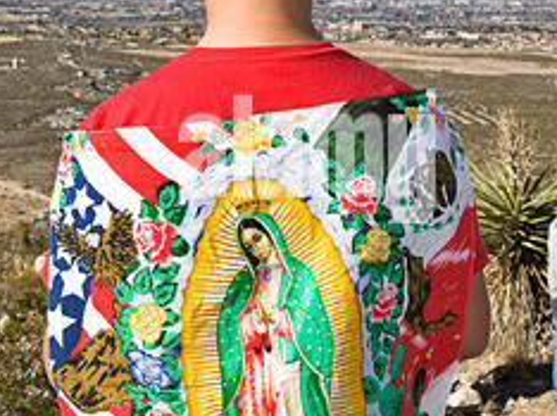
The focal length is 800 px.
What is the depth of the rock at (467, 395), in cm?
595.3
